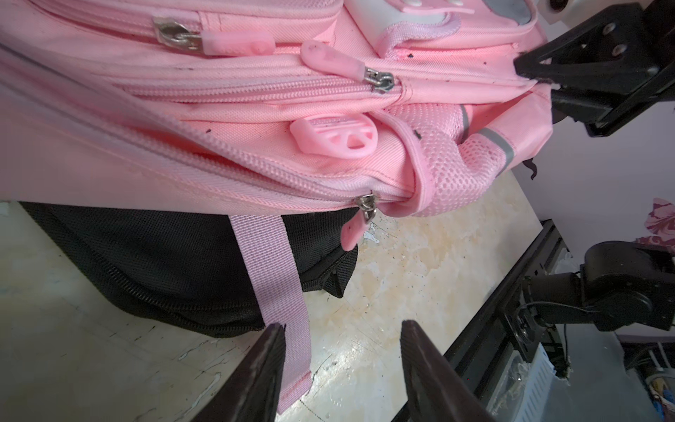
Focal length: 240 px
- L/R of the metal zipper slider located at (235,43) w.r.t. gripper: left
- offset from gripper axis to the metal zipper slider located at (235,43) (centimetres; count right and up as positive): (-4, 10)
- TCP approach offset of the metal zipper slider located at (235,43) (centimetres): 5
